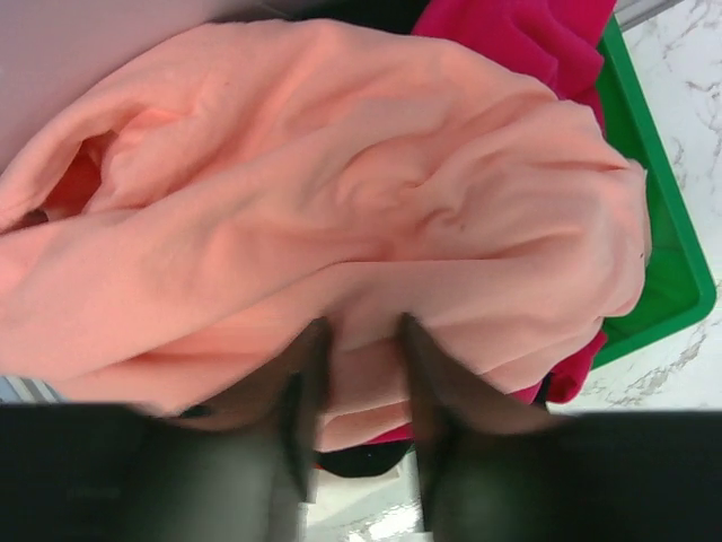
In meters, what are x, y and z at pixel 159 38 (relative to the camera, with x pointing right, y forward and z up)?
(-0.069, 0.145, 0.078)

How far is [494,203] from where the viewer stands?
151 mm

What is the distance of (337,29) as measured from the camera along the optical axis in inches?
5.66

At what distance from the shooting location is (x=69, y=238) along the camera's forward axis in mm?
142

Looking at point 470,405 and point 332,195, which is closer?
point 470,405

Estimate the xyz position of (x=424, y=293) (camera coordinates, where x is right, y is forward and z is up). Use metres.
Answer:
(0.019, 0.144, -0.007)

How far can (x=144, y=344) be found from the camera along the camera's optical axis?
0.14 meters

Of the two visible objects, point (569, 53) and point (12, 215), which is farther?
point (569, 53)

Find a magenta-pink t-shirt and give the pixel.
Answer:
(508, 35)

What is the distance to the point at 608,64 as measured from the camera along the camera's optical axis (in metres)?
0.26

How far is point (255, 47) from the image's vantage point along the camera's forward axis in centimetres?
14.1

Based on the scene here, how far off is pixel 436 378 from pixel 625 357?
0.34 m

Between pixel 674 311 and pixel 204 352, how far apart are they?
294mm

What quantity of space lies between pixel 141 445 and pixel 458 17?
198 millimetres

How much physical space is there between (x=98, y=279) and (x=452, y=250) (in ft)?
0.38

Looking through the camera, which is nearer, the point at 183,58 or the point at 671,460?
the point at 671,460

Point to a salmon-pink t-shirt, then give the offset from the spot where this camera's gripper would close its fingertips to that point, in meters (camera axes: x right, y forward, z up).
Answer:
(339, 203), offset (-0.008, -0.002, 0.042)

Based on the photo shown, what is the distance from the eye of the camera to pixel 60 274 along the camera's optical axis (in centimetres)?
14.1

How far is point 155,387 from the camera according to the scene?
15.5 cm
